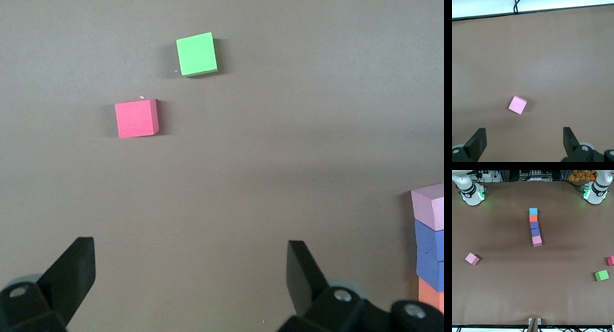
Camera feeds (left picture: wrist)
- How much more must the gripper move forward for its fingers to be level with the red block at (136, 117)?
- 0.396 meters
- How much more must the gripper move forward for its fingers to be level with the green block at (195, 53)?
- 0.389 meters
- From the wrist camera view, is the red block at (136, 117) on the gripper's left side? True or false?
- true
